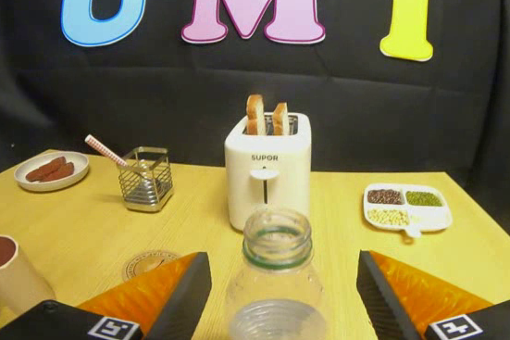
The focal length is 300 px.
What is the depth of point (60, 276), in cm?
27.2
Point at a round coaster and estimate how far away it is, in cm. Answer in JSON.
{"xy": [146, 261], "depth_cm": 34.4}
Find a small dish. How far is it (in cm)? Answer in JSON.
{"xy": [40, 187], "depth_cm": 47.9}
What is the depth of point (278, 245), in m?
0.135
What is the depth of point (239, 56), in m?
0.703
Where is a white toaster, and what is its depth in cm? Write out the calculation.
Pixel: (266, 159)
Opposite edges: (226, 174), (310, 168)
Size in pixels = √((310 − 226)² + (174 − 168)²) = 84 px
True size ≈ 11.8 cm
Depth = focal length × true size ÷ size in pixels = 300 × 11.8 ÷ 84 = 42.1 cm
